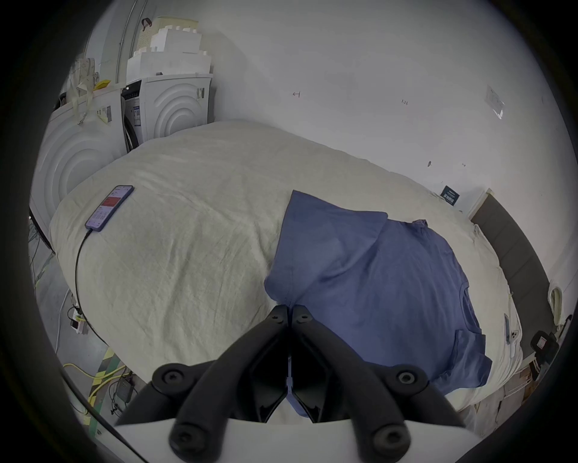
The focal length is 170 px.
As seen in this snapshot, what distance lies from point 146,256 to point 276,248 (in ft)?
0.788

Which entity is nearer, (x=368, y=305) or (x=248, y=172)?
(x=368, y=305)

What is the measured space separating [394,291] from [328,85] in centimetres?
110.8

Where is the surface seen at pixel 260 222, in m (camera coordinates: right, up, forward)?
(-0.059, 0.020, 0.343)

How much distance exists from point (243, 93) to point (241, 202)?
1.069 m

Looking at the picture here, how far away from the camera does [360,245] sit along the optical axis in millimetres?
339

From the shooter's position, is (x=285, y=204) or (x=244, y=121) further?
(x=244, y=121)

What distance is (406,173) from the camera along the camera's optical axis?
94.4 cm

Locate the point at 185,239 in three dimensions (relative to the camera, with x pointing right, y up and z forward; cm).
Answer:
(-18.8, -1.4, 27.3)

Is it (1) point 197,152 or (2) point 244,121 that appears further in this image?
(2) point 244,121

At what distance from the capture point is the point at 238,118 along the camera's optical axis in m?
1.035

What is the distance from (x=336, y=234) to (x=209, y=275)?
25.5 centimetres

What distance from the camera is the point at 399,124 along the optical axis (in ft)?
2.528

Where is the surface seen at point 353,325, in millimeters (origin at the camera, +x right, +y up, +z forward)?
(101, -146, 230)

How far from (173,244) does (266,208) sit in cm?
20.7

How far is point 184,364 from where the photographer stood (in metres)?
0.146

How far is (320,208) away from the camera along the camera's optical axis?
40.6cm

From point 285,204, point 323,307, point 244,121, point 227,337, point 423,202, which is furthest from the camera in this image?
point 244,121

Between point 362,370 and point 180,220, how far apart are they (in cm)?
36.0

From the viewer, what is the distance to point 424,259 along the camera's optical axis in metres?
0.371

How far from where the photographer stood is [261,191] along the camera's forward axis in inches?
16.37

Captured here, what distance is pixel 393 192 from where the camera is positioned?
0.653 meters

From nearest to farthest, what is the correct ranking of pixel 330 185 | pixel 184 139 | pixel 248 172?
pixel 248 172
pixel 330 185
pixel 184 139
